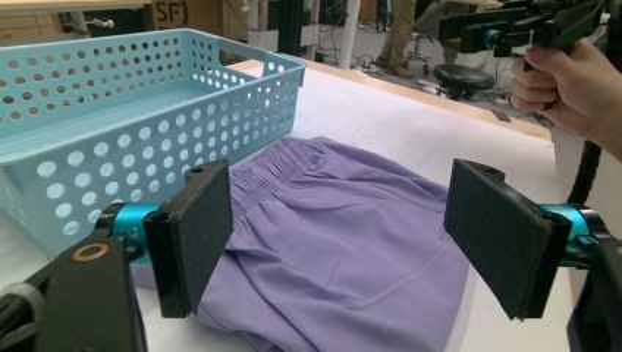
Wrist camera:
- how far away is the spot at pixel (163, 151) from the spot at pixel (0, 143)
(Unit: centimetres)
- 19.9 centimetres.
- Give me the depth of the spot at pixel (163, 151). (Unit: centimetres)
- 23.6 centimetres.
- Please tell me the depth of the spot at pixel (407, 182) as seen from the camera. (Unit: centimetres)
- 30.0 centimetres.
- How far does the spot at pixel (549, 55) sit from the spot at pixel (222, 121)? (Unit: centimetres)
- 30.5 centimetres.
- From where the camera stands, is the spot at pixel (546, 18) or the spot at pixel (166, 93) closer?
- The spot at pixel (546, 18).
